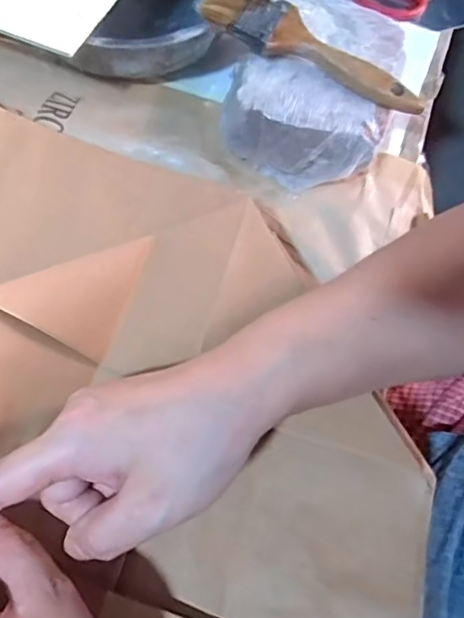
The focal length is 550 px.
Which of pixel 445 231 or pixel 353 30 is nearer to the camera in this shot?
pixel 445 231

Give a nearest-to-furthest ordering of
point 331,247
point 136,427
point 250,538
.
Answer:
point 136,427 < point 250,538 < point 331,247

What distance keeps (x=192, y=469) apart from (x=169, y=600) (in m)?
0.10

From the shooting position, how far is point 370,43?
0.44m

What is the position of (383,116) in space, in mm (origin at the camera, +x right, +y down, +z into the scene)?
(112, -144, 412)

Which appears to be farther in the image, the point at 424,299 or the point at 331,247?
the point at 331,247

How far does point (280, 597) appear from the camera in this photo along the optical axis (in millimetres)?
286

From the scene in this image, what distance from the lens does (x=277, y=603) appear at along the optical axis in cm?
28.5

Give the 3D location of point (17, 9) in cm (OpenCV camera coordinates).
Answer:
(-16.1, -22.6, 37.9)

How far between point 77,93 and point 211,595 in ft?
1.26

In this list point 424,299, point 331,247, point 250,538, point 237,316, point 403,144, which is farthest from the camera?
point 403,144

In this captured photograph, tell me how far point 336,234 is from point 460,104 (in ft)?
3.82

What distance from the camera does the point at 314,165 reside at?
1.395ft

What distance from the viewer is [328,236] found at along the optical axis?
17.10 inches

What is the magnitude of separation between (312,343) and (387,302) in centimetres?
4.4

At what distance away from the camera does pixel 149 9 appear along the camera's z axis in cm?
48.1

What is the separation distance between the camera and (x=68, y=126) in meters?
0.44

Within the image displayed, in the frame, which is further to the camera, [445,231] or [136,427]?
[445,231]

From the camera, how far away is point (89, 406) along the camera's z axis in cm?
23.1

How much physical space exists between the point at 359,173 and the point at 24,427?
0.32 meters

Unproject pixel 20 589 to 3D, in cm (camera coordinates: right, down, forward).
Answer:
(-8.6, 11.1, 22.8)

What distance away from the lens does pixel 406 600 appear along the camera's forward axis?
28.4 centimetres
